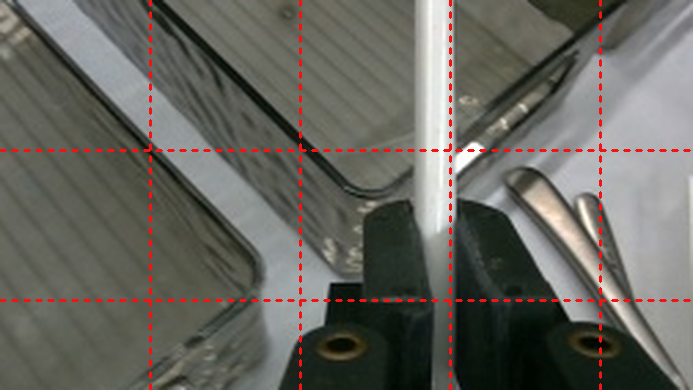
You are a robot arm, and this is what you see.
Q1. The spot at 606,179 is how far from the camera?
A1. approximately 27 centimetres

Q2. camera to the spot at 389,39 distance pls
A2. approximately 30 centimetres

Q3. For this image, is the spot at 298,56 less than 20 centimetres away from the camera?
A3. no

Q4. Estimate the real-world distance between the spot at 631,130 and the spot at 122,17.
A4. approximately 24 centimetres

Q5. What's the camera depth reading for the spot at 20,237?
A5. approximately 24 centimetres

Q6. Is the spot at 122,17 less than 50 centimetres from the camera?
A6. yes

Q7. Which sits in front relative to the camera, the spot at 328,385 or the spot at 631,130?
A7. the spot at 328,385

